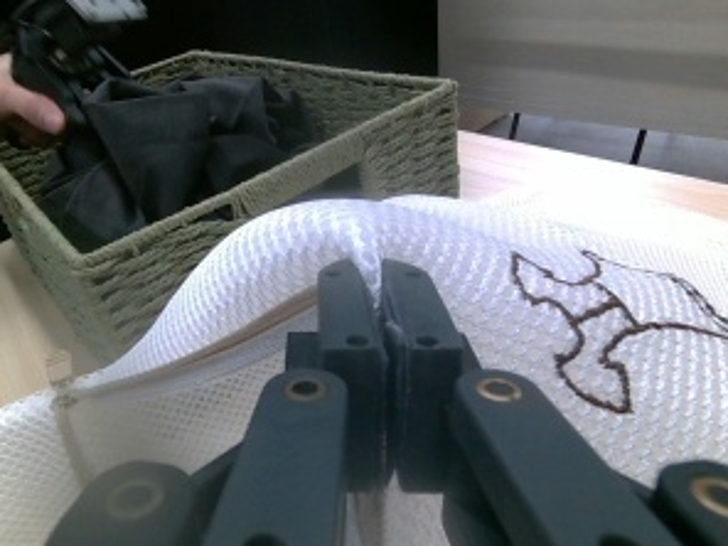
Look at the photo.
State how much farther from the camera pixel [252, 274] is than pixel [480, 475]. (in cm) Digits only. 8
State how much farther from the camera pixel [557, 111] is than pixel [151, 281]. (in cm) Digits only. 137
How far into the scene is pixel [404, 421], counting from the camera in cm? Digits only. 8
How much distance separates the camera from pixel [362, 328] in cm? Digits only. 9
